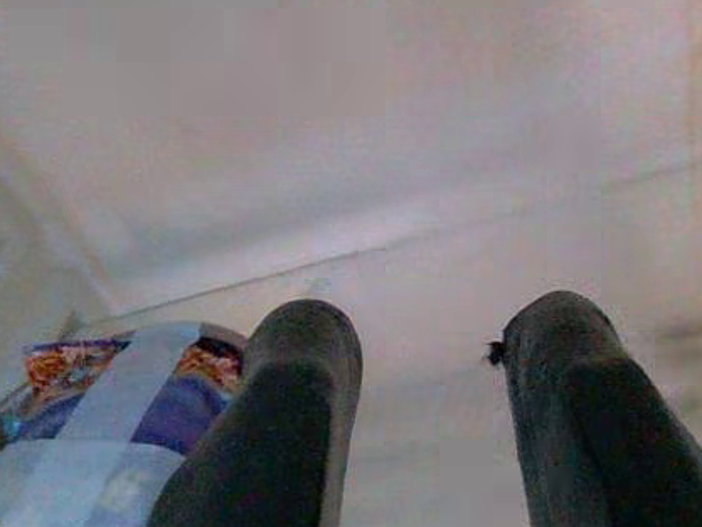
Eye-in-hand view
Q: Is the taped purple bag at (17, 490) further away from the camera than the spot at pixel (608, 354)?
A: Yes.
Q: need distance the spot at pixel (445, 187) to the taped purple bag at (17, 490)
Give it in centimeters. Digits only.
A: 20.8
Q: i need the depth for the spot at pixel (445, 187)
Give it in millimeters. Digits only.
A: 312
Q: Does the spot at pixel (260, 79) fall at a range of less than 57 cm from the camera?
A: Yes.
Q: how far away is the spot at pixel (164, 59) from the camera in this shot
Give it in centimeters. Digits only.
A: 28.8
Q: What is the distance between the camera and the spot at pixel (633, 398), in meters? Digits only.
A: 0.070
